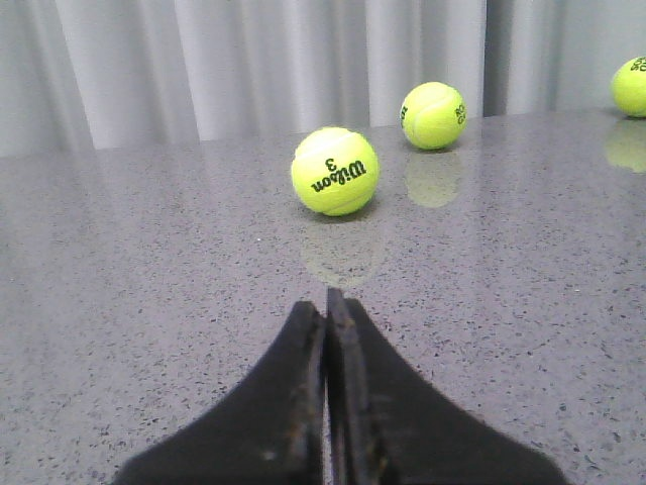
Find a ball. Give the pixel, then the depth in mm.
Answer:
(335, 169), 359 mm

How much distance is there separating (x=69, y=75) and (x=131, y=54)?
0.085 metres

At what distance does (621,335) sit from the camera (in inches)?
9.08

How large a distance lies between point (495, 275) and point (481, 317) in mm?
43

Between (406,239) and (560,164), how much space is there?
199 mm

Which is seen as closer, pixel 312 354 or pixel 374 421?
pixel 374 421

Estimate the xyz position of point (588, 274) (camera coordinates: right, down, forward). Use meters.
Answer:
(0.149, 0.030, 0.281)

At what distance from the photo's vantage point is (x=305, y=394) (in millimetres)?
73

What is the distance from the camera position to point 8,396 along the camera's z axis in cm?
23.7

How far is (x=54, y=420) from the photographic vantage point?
0.720ft

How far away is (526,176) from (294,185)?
20.4 cm

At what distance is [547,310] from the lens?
0.254 m

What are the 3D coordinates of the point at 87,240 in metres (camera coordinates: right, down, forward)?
(-0.191, 0.017, 0.401)

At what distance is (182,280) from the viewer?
12.75 inches

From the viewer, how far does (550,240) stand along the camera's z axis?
320 millimetres

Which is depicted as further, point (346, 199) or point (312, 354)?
point (346, 199)

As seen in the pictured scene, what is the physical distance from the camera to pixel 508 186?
415mm

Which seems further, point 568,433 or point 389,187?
point 389,187
